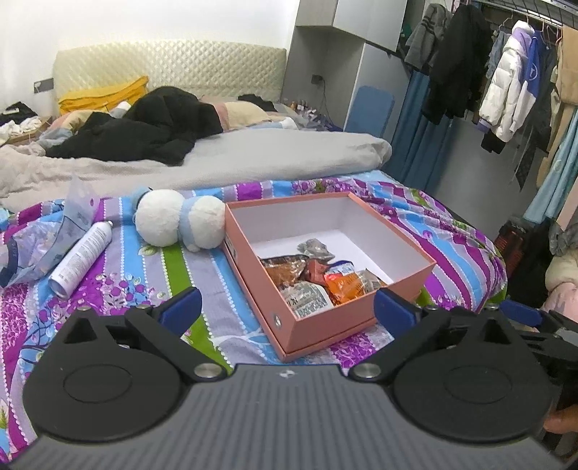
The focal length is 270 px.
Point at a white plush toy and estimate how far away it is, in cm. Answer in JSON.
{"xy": [165, 217], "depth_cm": 53.3}
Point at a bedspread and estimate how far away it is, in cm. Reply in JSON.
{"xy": [133, 273], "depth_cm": 48.4}
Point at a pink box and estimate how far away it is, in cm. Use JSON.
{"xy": [262, 227], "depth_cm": 62.2}
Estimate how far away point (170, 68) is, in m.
1.535
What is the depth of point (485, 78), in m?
1.175
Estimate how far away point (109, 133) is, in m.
0.694
